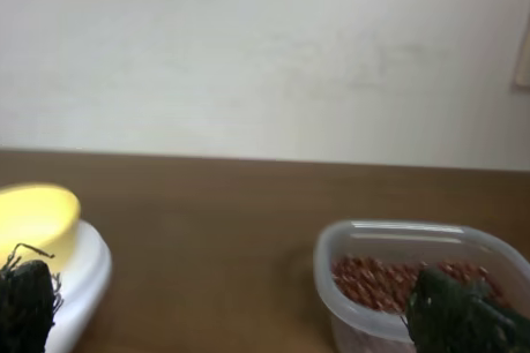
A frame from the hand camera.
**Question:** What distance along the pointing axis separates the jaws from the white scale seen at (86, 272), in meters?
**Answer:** Approximately 0.187 meters

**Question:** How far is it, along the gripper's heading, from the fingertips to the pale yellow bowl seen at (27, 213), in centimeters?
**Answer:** Approximately 24.8 centimeters

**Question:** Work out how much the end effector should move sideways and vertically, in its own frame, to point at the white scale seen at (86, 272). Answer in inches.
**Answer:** 5.4 inches to the left and 6.9 inches down

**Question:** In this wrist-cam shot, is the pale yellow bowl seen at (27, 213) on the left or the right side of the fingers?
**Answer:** Left

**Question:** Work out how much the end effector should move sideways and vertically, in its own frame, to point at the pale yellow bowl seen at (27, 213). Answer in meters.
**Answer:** 0.217 meters to the left and 0.153 meters down

